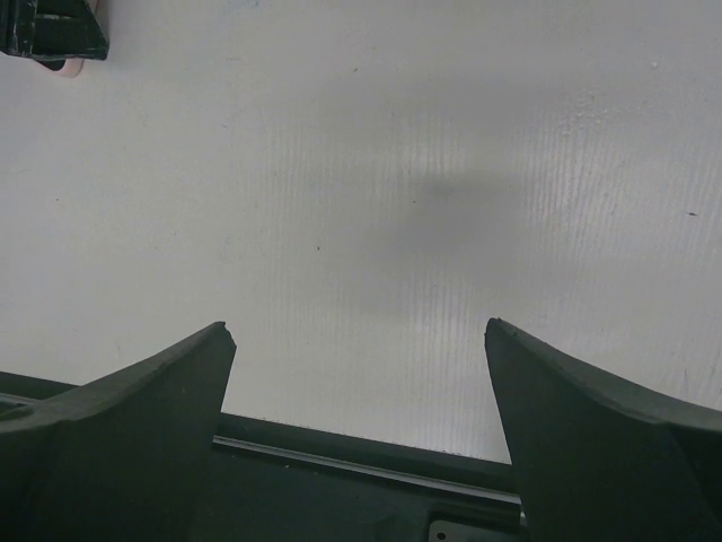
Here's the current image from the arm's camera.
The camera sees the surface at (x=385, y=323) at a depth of 12.1 inches.
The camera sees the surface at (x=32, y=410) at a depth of 3.1 inches.
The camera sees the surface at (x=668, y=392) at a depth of 10.7 inches.
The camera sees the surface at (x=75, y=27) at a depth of 11.1 inches.
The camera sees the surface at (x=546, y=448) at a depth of 3.9 inches.
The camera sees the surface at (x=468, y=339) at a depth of 11.6 inches.
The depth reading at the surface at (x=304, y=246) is 12.2 inches.
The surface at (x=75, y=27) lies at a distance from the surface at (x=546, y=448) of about 14.0 inches.
